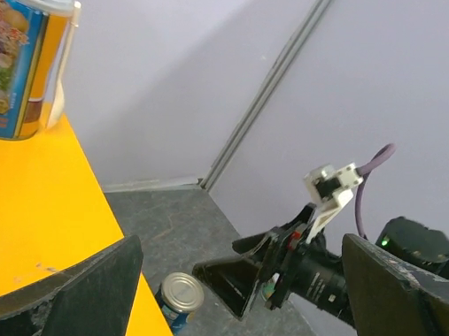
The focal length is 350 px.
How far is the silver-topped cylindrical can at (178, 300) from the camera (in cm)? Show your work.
Physical size ≈ 7.8 cm
Opposite edges: (161, 282), (192, 314)
Size in pixels = √((192 − 161)² + (314 − 282)²) = 45 px
Distance from the camera = focal length × physical size ÷ size in pixels = 350 × 7.8 ÷ 45 = 60.7 cm
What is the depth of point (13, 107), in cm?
31.9
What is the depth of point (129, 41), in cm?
64.1
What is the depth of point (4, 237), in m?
0.263
